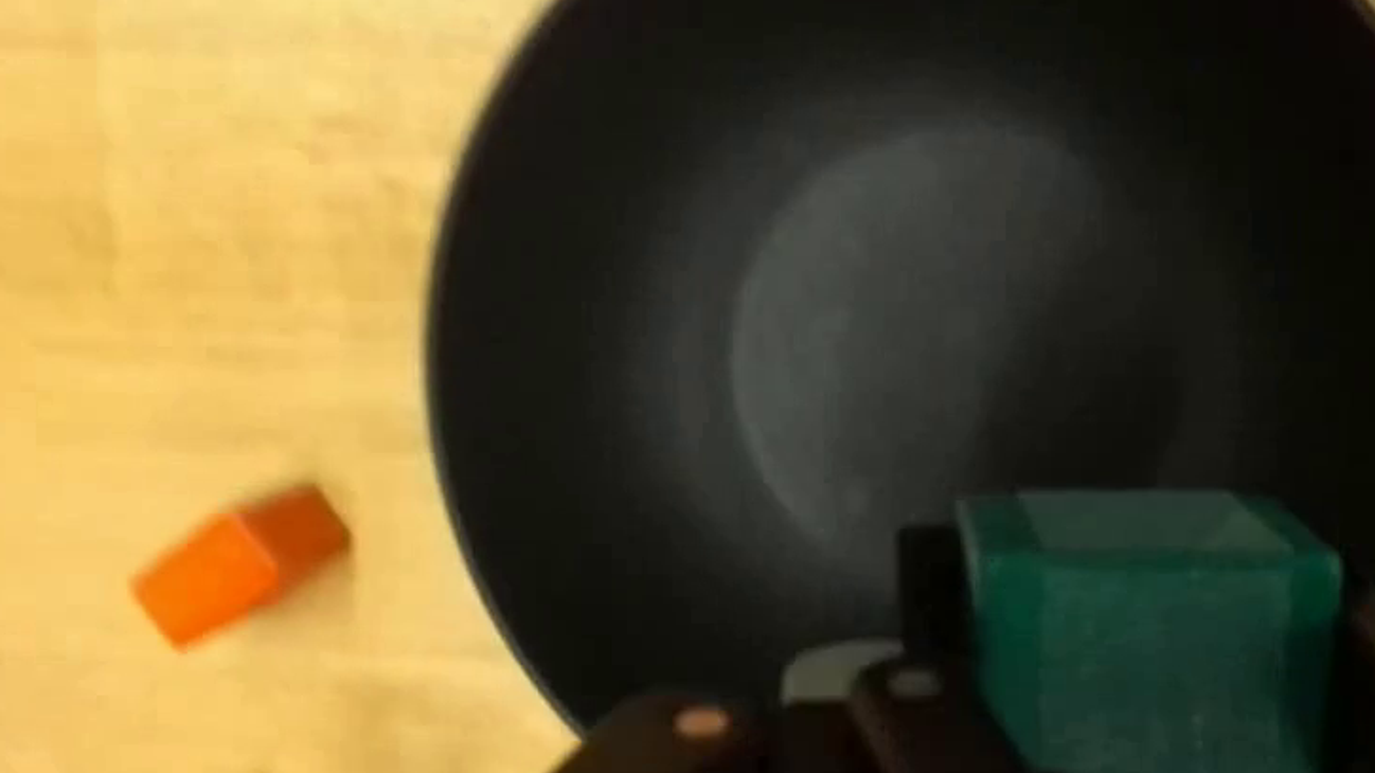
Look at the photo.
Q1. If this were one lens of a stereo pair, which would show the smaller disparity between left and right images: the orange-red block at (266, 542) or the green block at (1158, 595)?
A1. The orange-red block

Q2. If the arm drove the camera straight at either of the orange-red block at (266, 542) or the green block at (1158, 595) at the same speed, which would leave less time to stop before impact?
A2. The green block

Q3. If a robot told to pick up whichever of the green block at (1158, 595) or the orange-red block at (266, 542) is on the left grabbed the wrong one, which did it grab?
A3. The green block

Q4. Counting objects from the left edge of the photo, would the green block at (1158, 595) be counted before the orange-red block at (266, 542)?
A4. No

